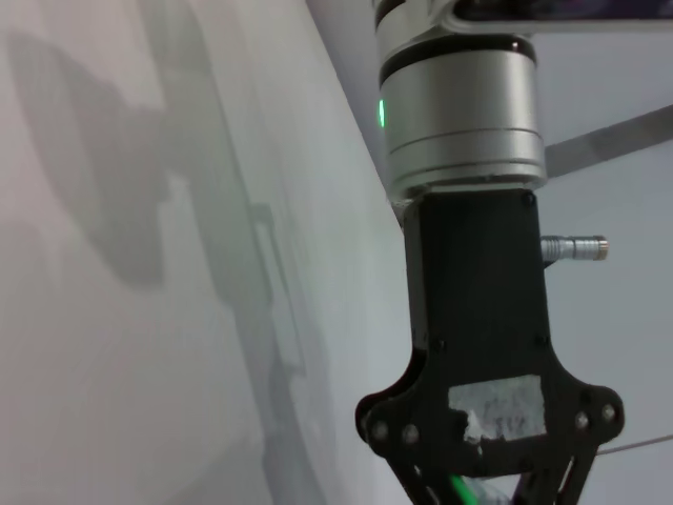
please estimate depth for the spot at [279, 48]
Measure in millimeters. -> Roughly 449 mm
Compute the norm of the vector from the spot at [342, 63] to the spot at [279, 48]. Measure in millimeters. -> Roughly 220 mm
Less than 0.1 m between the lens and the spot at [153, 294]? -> Nope
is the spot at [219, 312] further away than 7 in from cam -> Yep
